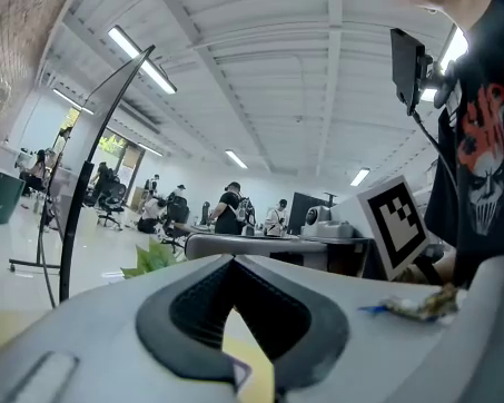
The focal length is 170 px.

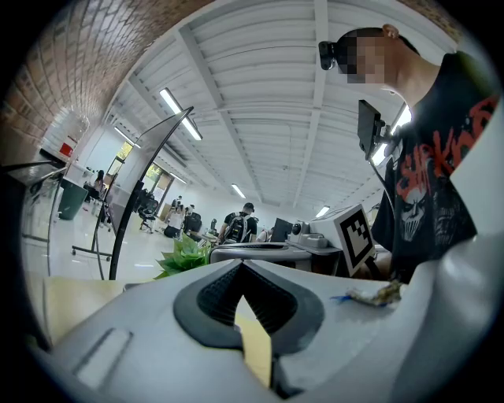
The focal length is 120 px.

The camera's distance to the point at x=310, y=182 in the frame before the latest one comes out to 14 ft.
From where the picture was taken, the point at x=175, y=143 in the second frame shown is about 11 ft away.
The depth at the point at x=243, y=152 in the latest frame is 9 ft.
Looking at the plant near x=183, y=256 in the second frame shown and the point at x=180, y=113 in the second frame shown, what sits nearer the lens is the plant near x=183, y=256 in the second frame shown.
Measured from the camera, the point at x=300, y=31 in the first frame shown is 3 ft away.
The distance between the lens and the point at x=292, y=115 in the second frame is 5 ft.
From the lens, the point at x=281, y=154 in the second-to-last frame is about 14 ft away.
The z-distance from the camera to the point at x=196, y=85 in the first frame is 8 ft.
